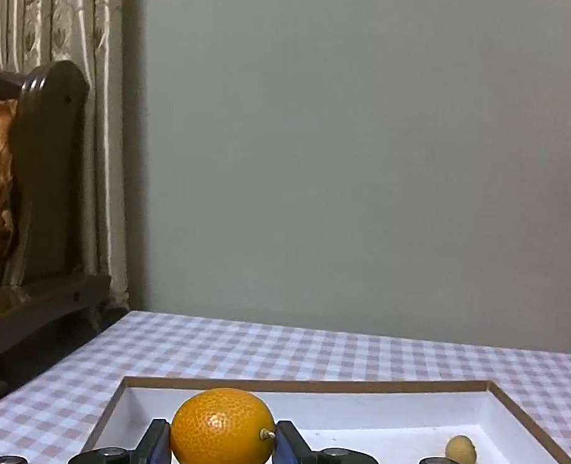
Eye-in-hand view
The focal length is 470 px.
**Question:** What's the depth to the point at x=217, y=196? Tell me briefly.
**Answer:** Roughly 0.71 m from the viewpoint.

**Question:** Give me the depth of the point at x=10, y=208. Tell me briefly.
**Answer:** 0.56 m or so.

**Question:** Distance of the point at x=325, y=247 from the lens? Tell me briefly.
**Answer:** Depth: 0.68 m.

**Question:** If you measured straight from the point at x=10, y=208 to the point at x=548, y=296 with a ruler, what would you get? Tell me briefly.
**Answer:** 0.78 m

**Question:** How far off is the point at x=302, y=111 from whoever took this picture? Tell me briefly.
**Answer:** Depth: 0.67 m.

